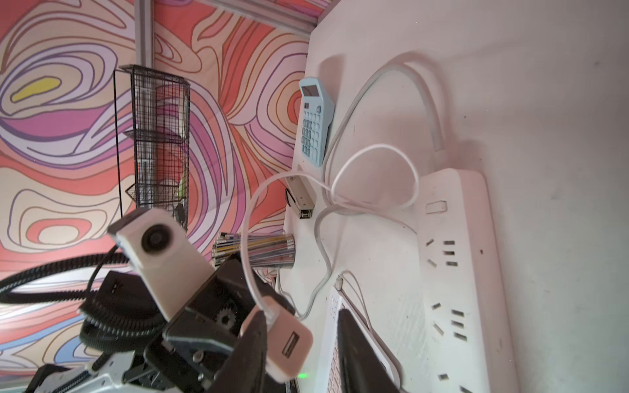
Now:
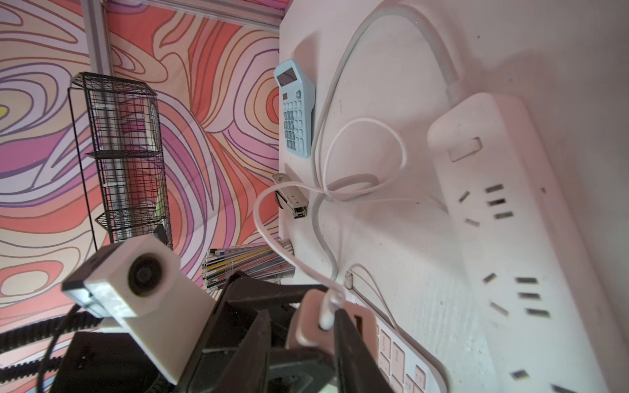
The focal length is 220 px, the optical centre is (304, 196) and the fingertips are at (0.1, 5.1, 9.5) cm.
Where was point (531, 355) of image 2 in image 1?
[452, 365]
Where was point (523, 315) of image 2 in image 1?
[451, 336]
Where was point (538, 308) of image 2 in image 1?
[461, 333]
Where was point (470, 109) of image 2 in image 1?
[443, 179]
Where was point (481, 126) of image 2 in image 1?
[448, 194]
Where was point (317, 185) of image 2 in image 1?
[324, 194]
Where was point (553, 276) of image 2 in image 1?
[473, 313]
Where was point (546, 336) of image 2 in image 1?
[462, 353]
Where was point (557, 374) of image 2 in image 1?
[465, 379]
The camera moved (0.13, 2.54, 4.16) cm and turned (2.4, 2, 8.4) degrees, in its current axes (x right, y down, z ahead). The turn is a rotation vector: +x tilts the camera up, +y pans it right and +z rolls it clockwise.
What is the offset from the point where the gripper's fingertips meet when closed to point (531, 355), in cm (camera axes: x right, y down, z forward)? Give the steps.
Match in image 1: (452, 365)
Lens distortion: small
Without the rotation = (452, 365) rotated by (-2.4, -2, -8.4) degrees = (469, 352)
Parallax in x = 469 − 531 = -62 px
Pixels from centre = 469 − 304 = 165 px
Depth = (focal length × move right − pixels from centre × move ahead) ÷ parallax = (220 × 0.13 − 165 × 4.16) ÷ (-62) = (28.6 − 686.4) ÷ (-62) = -657.8 ÷ (-62) = 10.6 cm
Right of the camera ≈ 11.0 cm
Down from the camera ≈ 7.2 cm
From the fingertips = (right, down, depth) − fingertips = (11.0, 7.2, 10.6) − (0.1, 5.1, 9.5) = (10.9, 2.1, 1.1) cm
Would the fingertips close on that exact spot? no
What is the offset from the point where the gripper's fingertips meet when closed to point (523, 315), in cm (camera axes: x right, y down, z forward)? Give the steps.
Match in image 1: (451, 336)
Lens distortion: small
Without the rotation = (451, 336) rotated by (-2.4, -2, -8.4) degrees = (463, 323)
Parallax in x = 463 − 523 = -60 px
Pixels from centre = 463 − 304 = 159 px
Depth = (focal length × move right − pixels from centre × move ahead) ÷ parallax = (220 × 0.13 − 159 × 4.16) ÷ (-60) = (28.6 − 661.44) ÷ (-60) = -632.84 ÷ (-60) = 10.5 cm
Right of the camera ≈ 10.5 cm
Down from the camera ≈ 5.3 cm
From the fingertips = (right, down, depth) − fingertips = (10.5, 5.3, 10.5) − (0.1, 5.1, 9.5) = (10.4, 0.2, 1.0) cm
Would the fingertips close on that exact spot? no
